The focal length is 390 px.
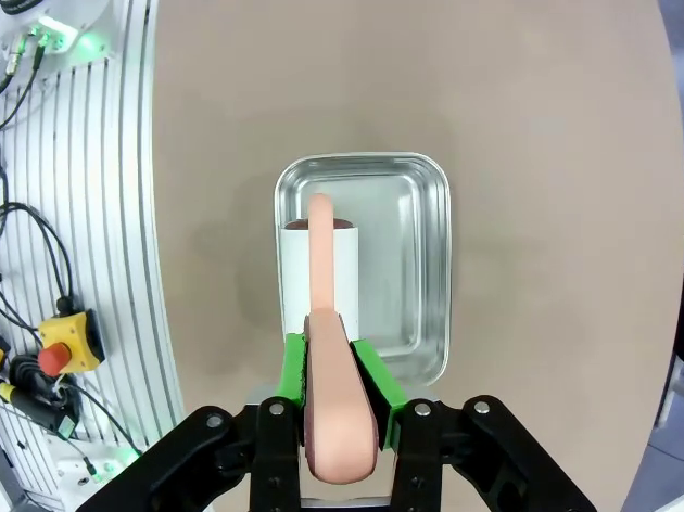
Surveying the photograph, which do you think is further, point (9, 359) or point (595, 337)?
point (9, 359)

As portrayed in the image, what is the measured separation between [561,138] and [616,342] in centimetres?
23.5

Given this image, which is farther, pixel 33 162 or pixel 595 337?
pixel 33 162

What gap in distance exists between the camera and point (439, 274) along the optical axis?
0.294 m

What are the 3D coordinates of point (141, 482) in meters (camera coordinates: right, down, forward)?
(-0.046, 0.052, 0.071)

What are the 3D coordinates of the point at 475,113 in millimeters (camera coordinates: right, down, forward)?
(120, -129, 327)

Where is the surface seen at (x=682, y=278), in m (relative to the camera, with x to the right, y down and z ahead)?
(0.422, 0.025, 0.356)

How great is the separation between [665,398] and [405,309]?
1.896 meters

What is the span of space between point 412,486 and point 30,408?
2.151 ft

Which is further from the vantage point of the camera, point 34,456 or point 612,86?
point 34,456

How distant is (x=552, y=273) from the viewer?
1.145ft

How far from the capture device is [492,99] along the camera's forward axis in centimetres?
32.5

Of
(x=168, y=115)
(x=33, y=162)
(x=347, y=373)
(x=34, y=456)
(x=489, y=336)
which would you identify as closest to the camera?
(x=347, y=373)

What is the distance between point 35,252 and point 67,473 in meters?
0.385

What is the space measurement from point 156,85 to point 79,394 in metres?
0.489

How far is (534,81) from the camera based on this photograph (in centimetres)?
32.3

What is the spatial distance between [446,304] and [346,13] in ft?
0.878

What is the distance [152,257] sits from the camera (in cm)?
47.5

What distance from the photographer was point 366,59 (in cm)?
31.7

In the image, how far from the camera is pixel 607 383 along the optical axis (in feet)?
1.214

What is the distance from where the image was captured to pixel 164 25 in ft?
0.995

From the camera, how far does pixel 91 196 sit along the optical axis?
463mm

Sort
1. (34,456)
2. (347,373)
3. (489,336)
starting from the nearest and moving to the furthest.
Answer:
(347,373)
(489,336)
(34,456)
